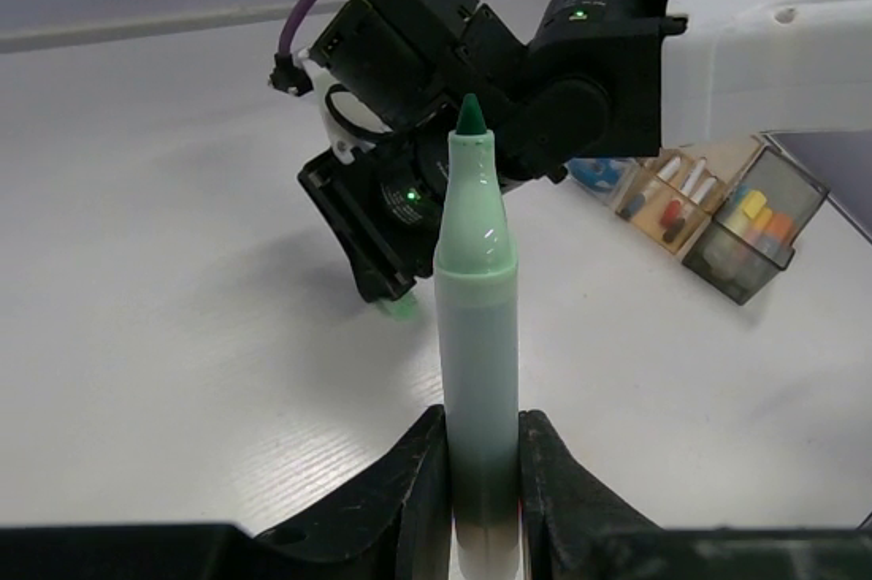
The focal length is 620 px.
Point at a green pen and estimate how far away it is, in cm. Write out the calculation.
Location: (476, 328)
Edges: (440, 344), (518, 344)
Size in the image = 518 − 440 = 78 px
Actual size ≈ 1.3 cm
Depth = focal length × actual size ÷ size in the image = 620 × 1.3 ÷ 78 = 10.3 cm
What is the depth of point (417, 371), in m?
0.45
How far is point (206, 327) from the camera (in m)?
0.42
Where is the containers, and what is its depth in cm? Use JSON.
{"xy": [788, 236], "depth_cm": 58.1}
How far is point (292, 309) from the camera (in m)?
0.45
